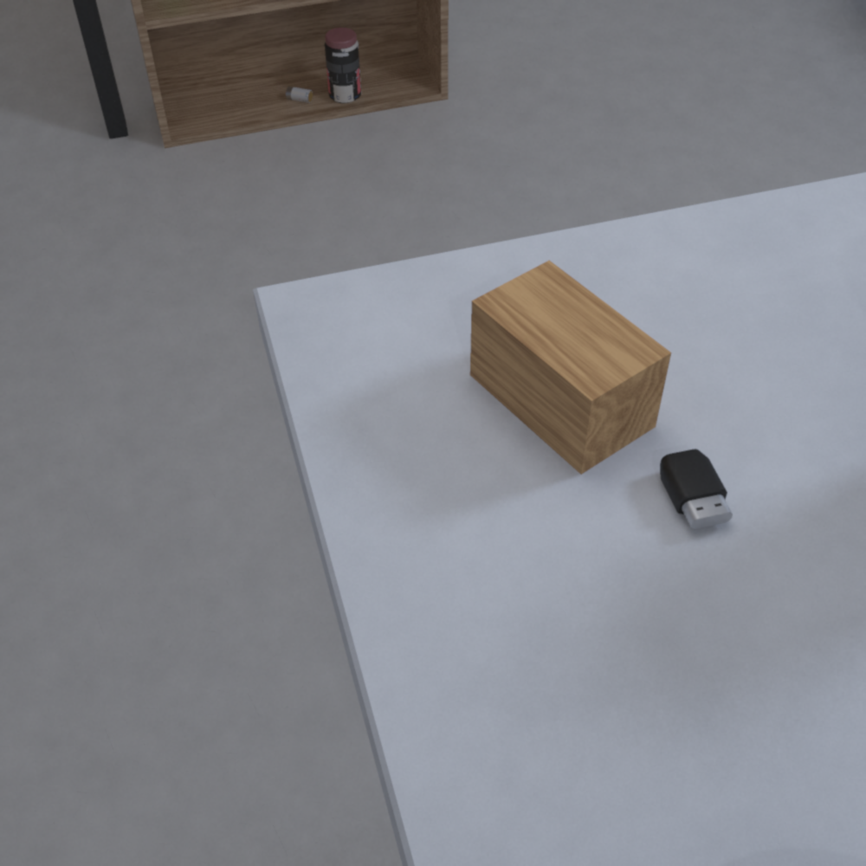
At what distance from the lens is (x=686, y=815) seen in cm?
36.5

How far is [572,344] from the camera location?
1.482 feet

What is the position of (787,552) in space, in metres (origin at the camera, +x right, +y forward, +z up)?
(0.142, 0.436, -0.048)

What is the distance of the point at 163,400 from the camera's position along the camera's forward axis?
172.4 cm

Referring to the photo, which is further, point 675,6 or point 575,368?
point 675,6

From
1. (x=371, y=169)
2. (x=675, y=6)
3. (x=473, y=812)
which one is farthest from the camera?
(x=675, y=6)

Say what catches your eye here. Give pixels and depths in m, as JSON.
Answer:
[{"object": "plug", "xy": [694, 488], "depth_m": 0.443}]

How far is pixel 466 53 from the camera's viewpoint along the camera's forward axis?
2.429m

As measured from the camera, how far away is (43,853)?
1.247m

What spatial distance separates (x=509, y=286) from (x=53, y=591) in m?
1.183

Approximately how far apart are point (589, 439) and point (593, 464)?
0.067 feet

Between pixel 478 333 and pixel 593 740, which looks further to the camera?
pixel 478 333

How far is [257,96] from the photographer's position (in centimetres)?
228.9

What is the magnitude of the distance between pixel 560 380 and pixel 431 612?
0.107m

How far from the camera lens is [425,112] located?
2.271 meters

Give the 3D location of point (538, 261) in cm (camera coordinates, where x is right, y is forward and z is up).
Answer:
(5.4, 55.9, 8.8)

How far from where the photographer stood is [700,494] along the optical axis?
1.447ft

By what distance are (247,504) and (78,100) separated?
119.1 centimetres
